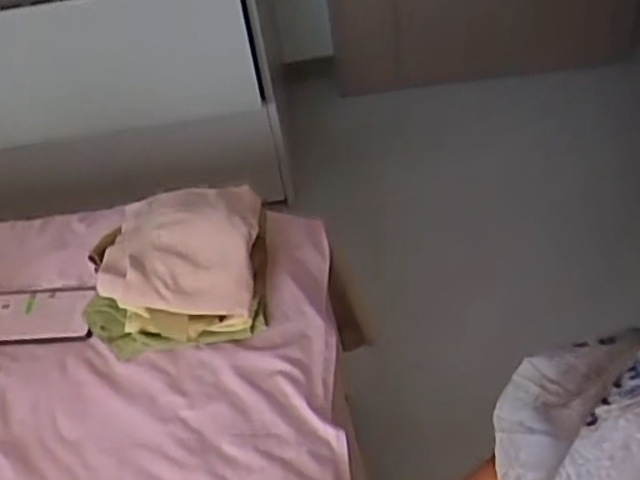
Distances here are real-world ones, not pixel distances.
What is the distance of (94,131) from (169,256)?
797 mm

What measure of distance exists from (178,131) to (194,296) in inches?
32.05

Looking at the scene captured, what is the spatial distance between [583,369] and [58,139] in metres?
1.25

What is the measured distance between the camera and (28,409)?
0.75 metres

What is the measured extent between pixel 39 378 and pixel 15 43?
816mm

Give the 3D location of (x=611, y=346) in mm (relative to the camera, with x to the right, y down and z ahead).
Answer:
(200, 73, 509)

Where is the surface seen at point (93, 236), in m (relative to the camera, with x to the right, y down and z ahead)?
(-0.286, -0.004, 0.921)

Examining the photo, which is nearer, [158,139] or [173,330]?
[173,330]

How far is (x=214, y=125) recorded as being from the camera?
1489 mm

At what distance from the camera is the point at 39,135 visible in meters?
1.48

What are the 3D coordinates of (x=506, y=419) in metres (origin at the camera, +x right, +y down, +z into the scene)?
(0.122, 0.117, 0.483)

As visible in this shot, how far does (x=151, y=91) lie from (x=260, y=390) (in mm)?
892

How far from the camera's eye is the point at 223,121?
149.6cm

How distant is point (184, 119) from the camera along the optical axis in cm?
145.7

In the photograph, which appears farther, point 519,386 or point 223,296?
point 223,296

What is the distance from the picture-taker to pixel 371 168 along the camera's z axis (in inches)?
73.05

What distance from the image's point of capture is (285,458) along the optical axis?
26.74 inches

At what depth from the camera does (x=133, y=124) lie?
146.4 cm

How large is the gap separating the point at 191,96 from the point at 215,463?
0.99 metres

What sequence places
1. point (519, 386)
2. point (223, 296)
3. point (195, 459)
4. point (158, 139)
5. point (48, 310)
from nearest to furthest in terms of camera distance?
point (519, 386) → point (195, 459) → point (223, 296) → point (48, 310) → point (158, 139)

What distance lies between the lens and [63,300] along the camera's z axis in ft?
2.83

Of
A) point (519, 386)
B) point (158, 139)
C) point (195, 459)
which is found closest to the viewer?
point (519, 386)
